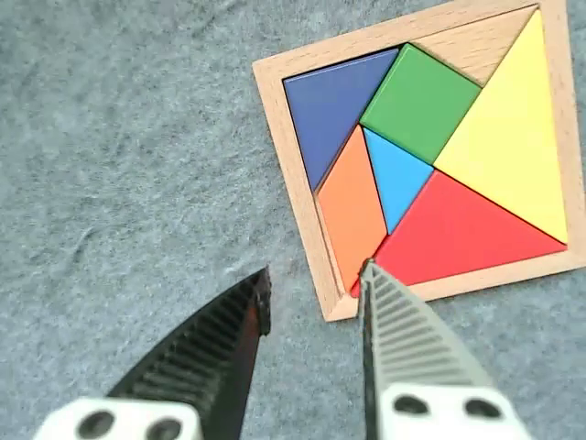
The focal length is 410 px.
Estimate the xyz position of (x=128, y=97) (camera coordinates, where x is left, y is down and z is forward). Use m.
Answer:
(0.072, -0.054, 0.182)

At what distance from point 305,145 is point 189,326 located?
99 millimetres

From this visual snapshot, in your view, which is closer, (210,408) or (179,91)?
(210,408)

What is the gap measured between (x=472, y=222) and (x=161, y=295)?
150 mm

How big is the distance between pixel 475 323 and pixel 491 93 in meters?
0.10

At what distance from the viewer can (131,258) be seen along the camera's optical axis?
203 millimetres

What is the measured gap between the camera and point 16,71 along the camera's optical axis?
183 millimetres

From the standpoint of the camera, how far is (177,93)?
18.0cm

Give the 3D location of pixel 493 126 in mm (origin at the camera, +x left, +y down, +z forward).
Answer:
(-81, -38, 167)

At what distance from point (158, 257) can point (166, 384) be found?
0.13m

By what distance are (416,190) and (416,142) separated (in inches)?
0.79

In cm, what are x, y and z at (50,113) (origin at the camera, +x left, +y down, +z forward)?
(10.8, -4.8, 18.7)

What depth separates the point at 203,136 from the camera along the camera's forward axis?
18.5 cm

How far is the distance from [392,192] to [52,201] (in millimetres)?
159

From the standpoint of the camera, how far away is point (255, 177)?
0.19 metres

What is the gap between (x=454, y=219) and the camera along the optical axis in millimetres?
178

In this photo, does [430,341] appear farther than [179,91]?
No

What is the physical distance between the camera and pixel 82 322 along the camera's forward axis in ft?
0.70

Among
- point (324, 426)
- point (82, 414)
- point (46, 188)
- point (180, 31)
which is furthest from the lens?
point (324, 426)

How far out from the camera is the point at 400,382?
3.18 inches

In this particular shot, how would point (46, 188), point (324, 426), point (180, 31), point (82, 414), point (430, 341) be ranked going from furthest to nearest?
point (324, 426) → point (46, 188) → point (180, 31) → point (430, 341) → point (82, 414)

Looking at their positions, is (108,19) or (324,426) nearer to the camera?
(108,19)

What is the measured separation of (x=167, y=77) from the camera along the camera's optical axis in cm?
17.9
